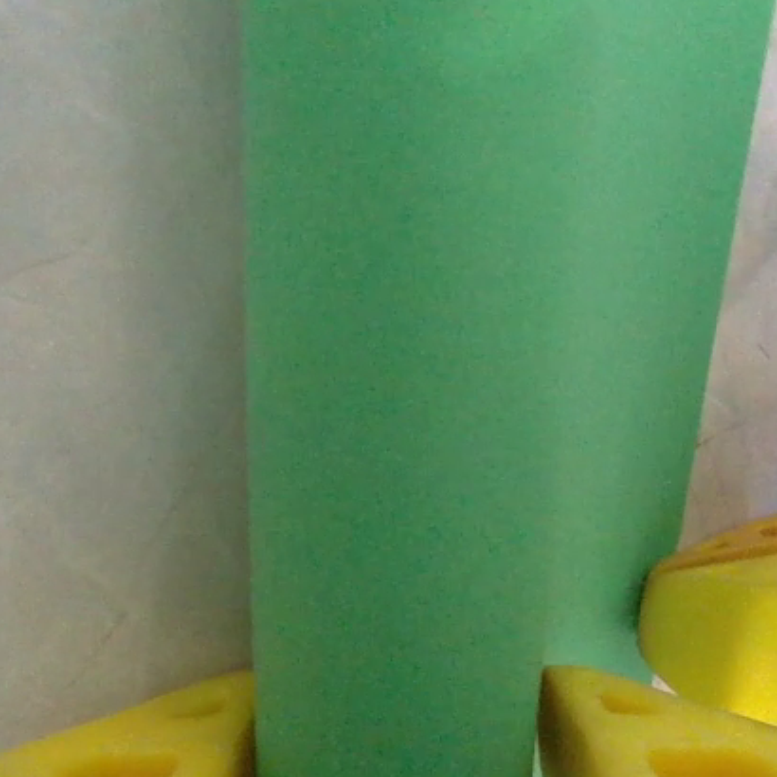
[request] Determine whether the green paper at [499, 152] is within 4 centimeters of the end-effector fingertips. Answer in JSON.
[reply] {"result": false}
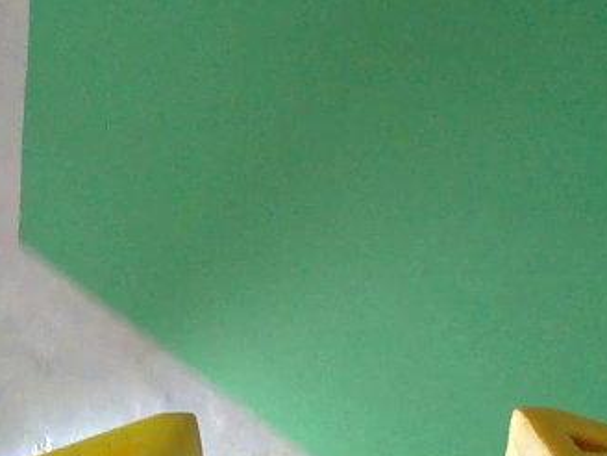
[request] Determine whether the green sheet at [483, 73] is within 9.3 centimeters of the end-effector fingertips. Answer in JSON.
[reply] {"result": true}
